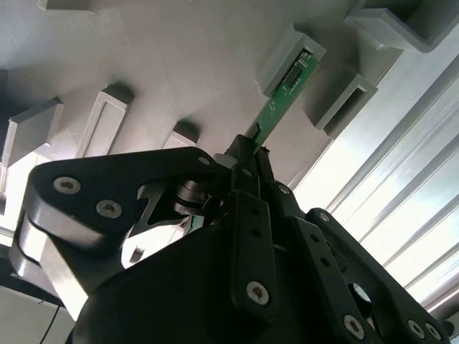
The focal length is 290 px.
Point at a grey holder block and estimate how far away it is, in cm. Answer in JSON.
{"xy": [294, 41], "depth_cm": 13.9}
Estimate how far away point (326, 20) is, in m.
0.152
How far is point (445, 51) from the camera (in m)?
0.164
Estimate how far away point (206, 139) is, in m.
0.188
